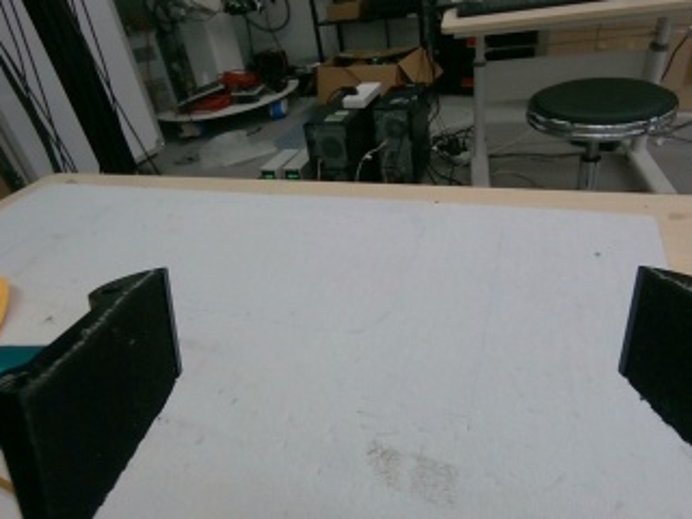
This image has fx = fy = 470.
camera range to point [613, 228] - 40.6 centimeters
farther of point [191, 344] and point [130, 29] - point [130, 29]
closest to lens, point [303, 310] or point [446, 223] - point [303, 310]
Euclidean distance point [446, 223] to point [130, 29] - 308.3 centimeters
